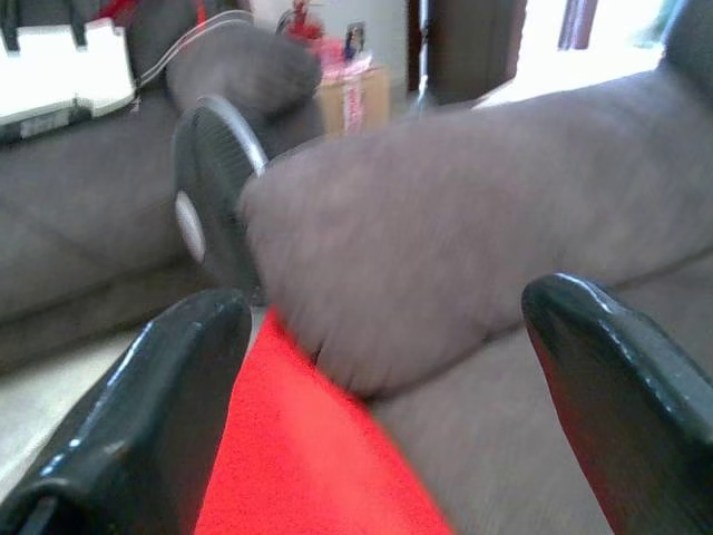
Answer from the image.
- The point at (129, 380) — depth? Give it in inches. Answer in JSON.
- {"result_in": 2.4}
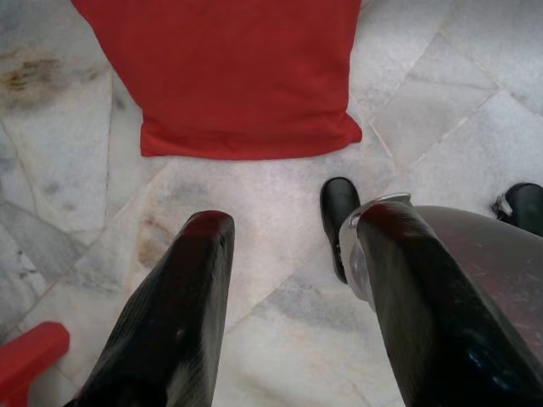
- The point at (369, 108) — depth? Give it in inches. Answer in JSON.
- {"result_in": 23.5}
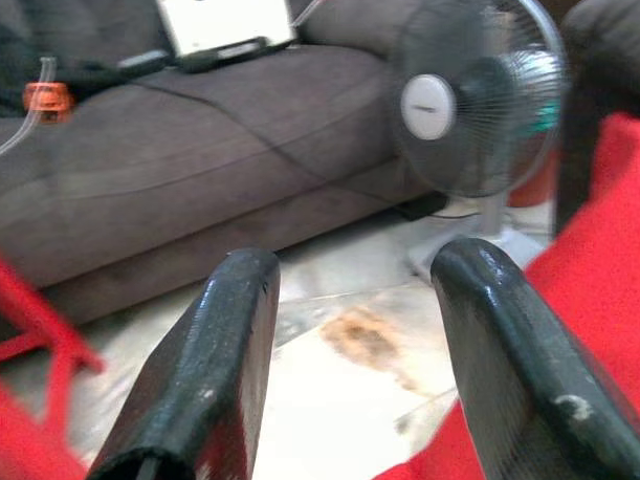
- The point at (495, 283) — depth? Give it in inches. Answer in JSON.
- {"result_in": 3.0}
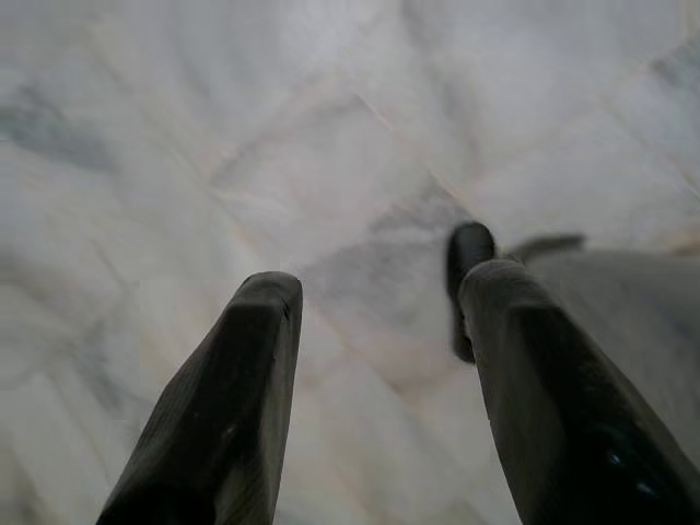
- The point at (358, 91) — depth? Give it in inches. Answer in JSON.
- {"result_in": 23.6}
